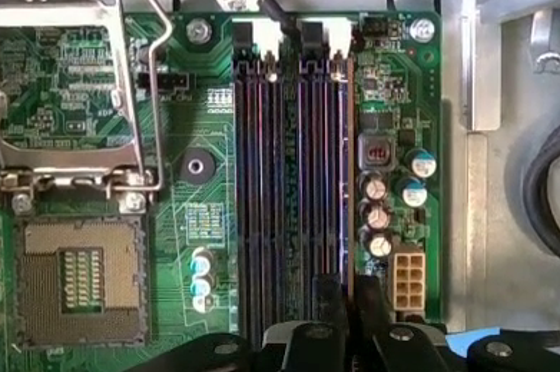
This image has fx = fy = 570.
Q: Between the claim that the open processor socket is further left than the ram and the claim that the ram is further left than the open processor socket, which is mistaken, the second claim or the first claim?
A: the second claim
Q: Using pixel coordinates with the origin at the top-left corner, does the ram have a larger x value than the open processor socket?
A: yes
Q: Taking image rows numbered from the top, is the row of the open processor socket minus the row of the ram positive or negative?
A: positive
